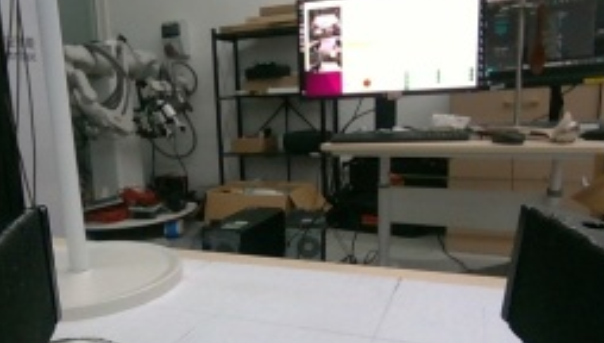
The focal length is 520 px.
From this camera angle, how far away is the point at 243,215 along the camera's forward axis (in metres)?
2.115

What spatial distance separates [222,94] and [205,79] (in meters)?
0.158

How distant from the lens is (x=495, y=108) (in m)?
2.195

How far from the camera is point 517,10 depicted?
177.2cm

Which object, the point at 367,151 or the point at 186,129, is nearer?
the point at 367,151

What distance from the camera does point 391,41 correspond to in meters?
1.901

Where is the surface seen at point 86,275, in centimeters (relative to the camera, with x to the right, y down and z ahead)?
(-21.2, 10.2, 48.1)

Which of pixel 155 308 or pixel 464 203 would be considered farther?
pixel 464 203

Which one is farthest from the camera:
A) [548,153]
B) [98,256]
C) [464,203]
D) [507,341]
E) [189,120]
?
[189,120]

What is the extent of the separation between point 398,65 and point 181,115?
218.7cm

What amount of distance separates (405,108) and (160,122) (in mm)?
1538

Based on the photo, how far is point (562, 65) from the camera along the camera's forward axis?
5.930 ft

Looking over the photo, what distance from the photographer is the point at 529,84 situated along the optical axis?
1812 mm

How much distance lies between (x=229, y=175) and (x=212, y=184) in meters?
0.157

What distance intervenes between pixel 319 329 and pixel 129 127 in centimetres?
296.0

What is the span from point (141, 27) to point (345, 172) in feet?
6.248

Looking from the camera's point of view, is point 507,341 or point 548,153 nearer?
point 507,341

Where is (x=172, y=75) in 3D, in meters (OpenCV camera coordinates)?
(-0.957, -0.706, 3.752)

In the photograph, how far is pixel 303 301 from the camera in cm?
44.0

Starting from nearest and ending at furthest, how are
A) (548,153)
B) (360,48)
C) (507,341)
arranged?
(507,341)
(548,153)
(360,48)

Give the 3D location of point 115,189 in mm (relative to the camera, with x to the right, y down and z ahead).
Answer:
(-1244, 116, 3309)

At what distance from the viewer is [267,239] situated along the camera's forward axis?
201.9 centimetres

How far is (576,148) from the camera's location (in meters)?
1.510
